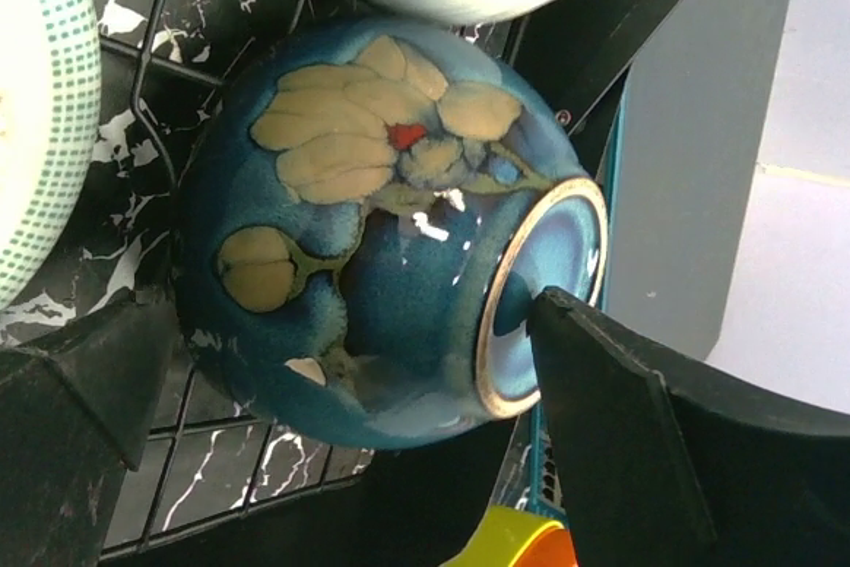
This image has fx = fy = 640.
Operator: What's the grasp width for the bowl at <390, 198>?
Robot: approx. 3.3 inches
